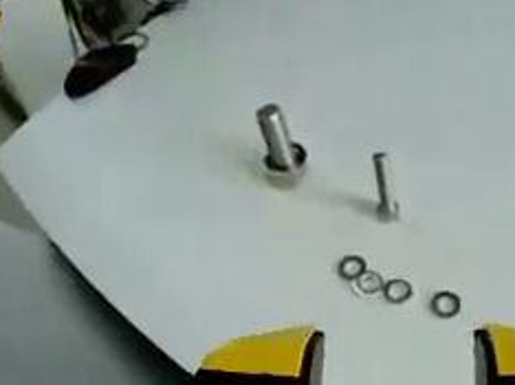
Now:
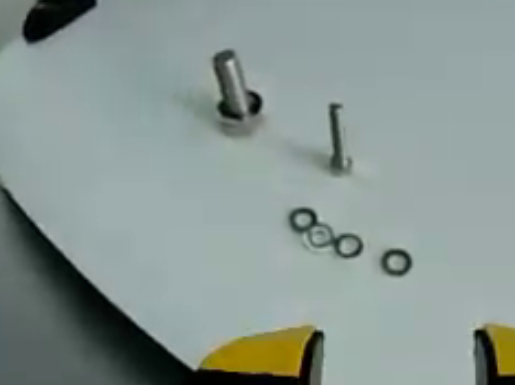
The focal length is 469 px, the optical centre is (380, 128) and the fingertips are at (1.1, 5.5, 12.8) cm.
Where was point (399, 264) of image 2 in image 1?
[449, 306]
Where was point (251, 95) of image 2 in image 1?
[296, 147]
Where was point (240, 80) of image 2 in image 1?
[285, 133]
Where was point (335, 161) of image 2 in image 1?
[382, 208]
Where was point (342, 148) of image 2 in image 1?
[388, 195]
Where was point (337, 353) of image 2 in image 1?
out of view
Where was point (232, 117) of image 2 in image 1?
[277, 169]
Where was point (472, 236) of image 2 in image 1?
out of view
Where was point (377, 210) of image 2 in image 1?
[426, 254]
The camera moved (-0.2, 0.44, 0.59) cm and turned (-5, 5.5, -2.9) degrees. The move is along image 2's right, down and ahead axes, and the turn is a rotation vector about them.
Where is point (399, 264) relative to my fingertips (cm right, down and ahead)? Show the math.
Match in image 1: (449, 306)
Lens distortion: too large to triangulate
Depth ≈ 28.0 cm
Right of the camera ≈ 1.2 cm
Down from the camera ≈ 8.3 cm
From the fingertips = (right, down, depth) - fingertips = (1.2, 8.3, 28.0) - (1.1, 5.5, 12.8) = (0.1, 2.8, 15.2) cm
Would closing now pinch that exact spot? no
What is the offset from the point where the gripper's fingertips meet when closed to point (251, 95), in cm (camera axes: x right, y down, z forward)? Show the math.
Match in image 1: (296, 147)
Lens distortion: small
Corrected for the turn = (296, 147) rotated by (5, -5.5, 2.9) degrees = (249, 100)
Parallax in y = 100 - 95 = 5 px, too small to triangulate
Depth ≈ 35.8 cm
Right of the camera ≈ -10.1 cm
Down from the camera ≈ -2.6 cm
From the fingertips = (right, down, depth) - fingertips = (-10.1, -2.6, 35.8) - (1.1, 5.5, 12.8) = (-11.2, -8.1, 23.0) cm
Would closing now pinch that exact spot? no
